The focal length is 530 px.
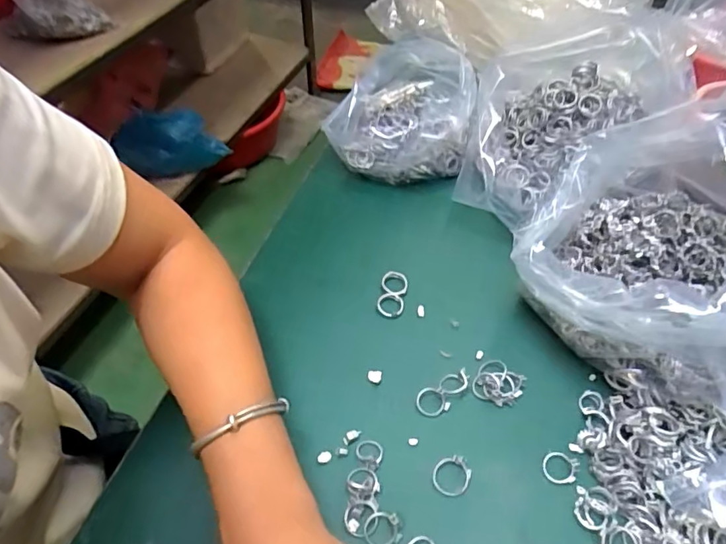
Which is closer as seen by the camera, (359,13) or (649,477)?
(649,477)

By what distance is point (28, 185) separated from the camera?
25.3 cm

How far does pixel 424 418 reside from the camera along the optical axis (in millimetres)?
377

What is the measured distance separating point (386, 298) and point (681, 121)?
25.7cm

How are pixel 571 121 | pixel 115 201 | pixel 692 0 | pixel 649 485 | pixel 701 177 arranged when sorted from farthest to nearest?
pixel 692 0, pixel 571 121, pixel 701 177, pixel 649 485, pixel 115 201

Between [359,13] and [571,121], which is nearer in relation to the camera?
[571,121]

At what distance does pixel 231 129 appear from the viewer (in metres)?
1.556

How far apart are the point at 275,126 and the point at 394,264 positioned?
1386 mm

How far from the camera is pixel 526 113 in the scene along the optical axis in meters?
0.522

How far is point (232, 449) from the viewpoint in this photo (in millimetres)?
283

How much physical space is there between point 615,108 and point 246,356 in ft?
1.378

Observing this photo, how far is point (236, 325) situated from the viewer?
1.092 ft

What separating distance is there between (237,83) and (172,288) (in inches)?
52.24

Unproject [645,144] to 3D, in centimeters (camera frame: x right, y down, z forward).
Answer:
(21.5, -9.7, 39.1)

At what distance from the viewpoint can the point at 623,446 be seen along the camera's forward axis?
13.67 inches

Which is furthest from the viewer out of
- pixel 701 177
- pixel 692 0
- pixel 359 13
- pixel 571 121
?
pixel 359 13

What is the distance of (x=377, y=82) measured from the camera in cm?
55.1

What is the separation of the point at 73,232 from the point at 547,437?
0.327 meters

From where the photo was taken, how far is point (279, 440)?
303 millimetres

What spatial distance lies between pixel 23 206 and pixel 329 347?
23.1 centimetres

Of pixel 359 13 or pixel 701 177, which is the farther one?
pixel 359 13

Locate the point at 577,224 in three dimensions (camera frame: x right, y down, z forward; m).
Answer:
(0.171, -0.038, 0.413)

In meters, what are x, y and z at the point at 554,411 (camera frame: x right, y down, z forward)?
(0.142, 0.104, 0.384)
